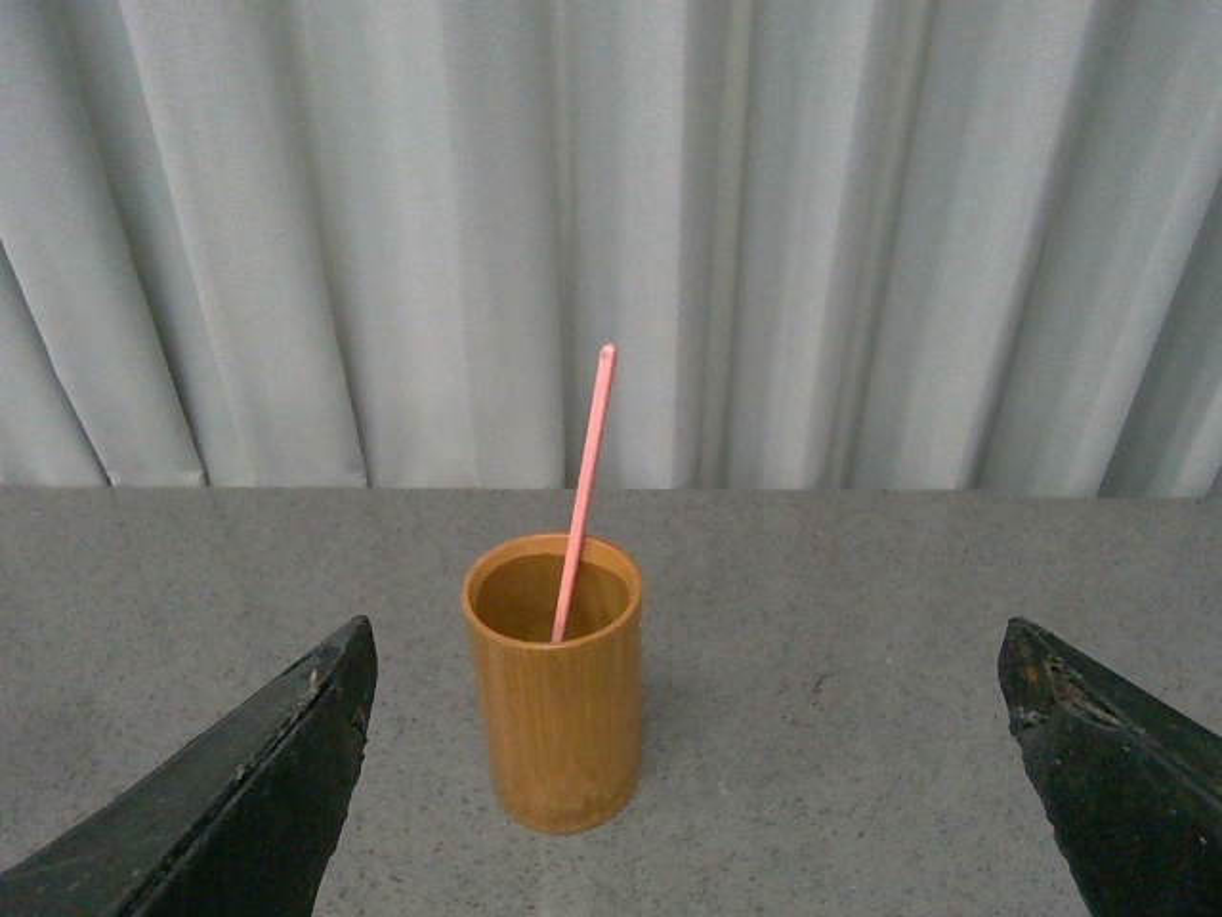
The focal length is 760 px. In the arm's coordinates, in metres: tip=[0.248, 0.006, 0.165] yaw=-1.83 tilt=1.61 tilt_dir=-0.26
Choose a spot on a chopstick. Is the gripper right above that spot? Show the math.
Chopstick: at (583, 490)
Spot straight below the gripper: below the picture
Gap right in the picture ≈ -0.024 m
Gap up in the picture ≈ 0.244 m
Picture right, in the arm's axes = (cos(yaw), sin(yaw)) = (cos(-1.83), sin(-1.83)) = (-0.256, -0.967)
Picture up, in the arm's axes = (-sin(yaw), cos(yaw)) = (0.967, -0.256)
Move = gap right × picture right + gap up × picture up = -0.024 × (-0.256, -0.967) + 0.244 × (0.967, -0.256) = (0.242, -0.039) m
New position = tip + move = (0.248, 0.006) + (0.242, -0.039) = (0.490, -0.033) m
Distance to move = √(0.242² + (-0.039)²) = 0.245 m
Lined up (within 0.02 m)? 0.245 ≥ 0.02, so no
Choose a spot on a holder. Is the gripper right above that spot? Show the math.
Holder: at (558, 682)
Spot straight below the gripper: below the picture
Gap right in the picture ≈ -0.035 m
Gap up in the picture ≈ 0.166 m
Picture right, in the arm's axes = (cos(yaw), sin(yaw)) = (cos(-1.83), sin(-1.83)) = (-0.256, -0.967)
Picture up, in the arm's axes = (-sin(yaw), cos(yaw)) = (0.967, -0.256)
Move = gap right × picture right + gap up × picture up = -0.035 × (-0.256, -0.967) + 0.166 × (0.967, -0.256) = (0.169, -0.009) m
New position = tip + move = (0.248, 0.006) + (0.169, -0.009) = (0.417, -0.003) m
Distance to move = √(0.169² + (-0.009)²) = 0.169 m
Lined up (within 0.02 m)? 0.169 ≥ 0.02, so no
